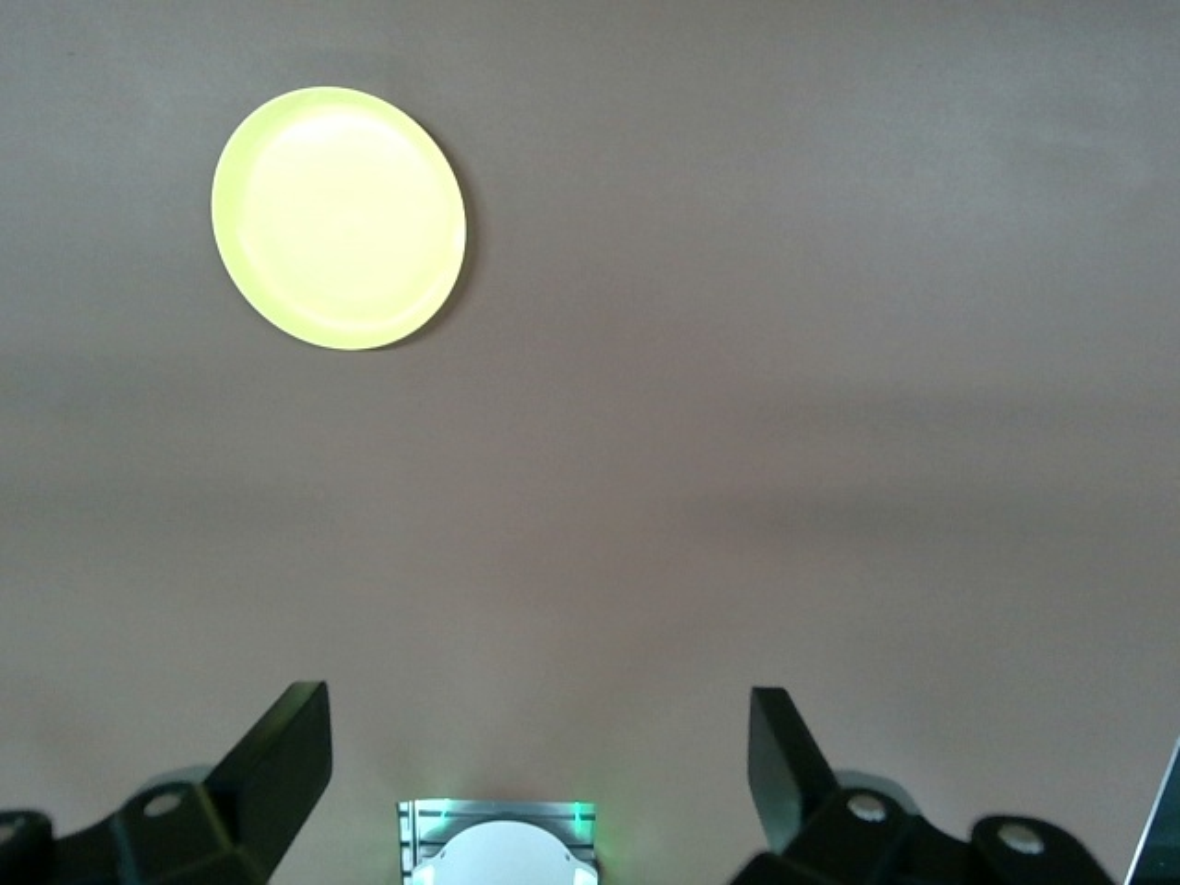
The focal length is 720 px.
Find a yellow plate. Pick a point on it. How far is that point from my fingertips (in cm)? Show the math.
Where the fingertips would meet: pixel (547, 705), depth ≈ 16.4 cm
Yellow plate: pixel (338, 201), depth ≈ 52.9 cm
Forward = object depth - fingertip depth = 52.9 - 16.4 = 36.5 cm
Right of the fingertips ≈ -18.0 cm
Down from the fingertips ≈ -24.1 cm
Total distance = √(forward² + right² + down²) = √(36.5² + (-18.0)² + (-24.1)²) = 47.3 cm
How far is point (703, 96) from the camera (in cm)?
51.7
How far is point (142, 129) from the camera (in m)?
0.515
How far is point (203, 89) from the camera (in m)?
0.507
